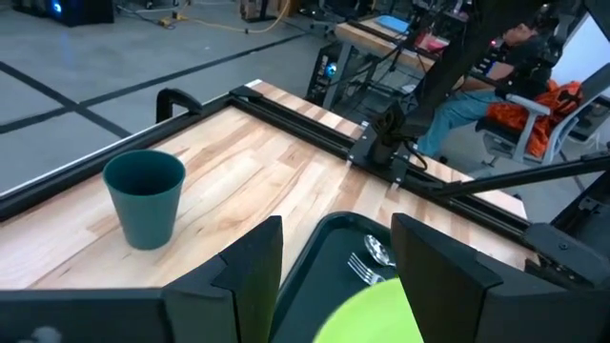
If the photo were flipped horizontally, which side would the cup be on, left or right?
Right
Which way, right or left, is the wrong direction to pan the camera to centre the cup?
Right
